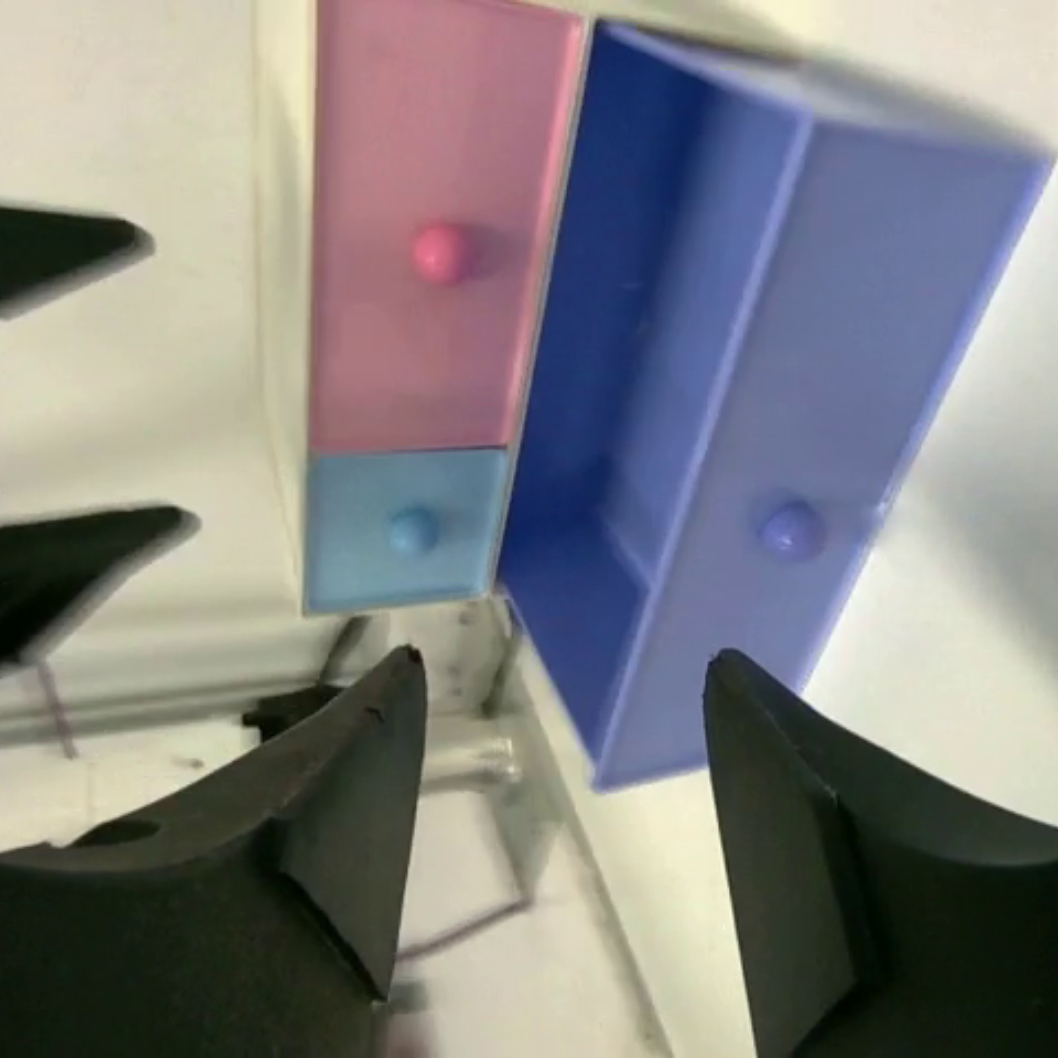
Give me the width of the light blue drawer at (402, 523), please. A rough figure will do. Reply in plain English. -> The span of the light blue drawer at (402, 523) from edge to edge is 0.08 meters.
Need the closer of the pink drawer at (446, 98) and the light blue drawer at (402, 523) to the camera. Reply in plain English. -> The nearer to the camera, of the pink drawer at (446, 98) and the light blue drawer at (402, 523), is the pink drawer.
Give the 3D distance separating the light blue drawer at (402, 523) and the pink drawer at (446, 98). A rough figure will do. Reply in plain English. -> Between the light blue drawer at (402, 523) and the pink drawer at (446, 98), the distance is 0.15 meters.
